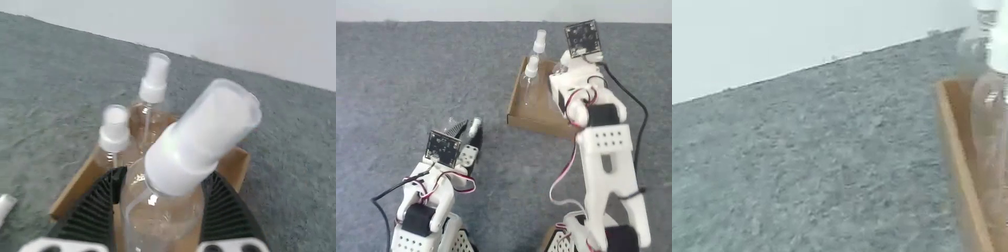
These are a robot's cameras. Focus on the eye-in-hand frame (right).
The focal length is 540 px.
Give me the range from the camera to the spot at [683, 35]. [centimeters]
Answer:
47.4
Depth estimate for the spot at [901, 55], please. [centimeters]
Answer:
46.3
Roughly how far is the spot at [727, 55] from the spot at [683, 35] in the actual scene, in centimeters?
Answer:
3.7
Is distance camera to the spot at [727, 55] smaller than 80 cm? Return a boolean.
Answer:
true
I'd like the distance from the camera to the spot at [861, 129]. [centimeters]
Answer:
38.9
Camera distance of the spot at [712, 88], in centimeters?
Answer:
49.6
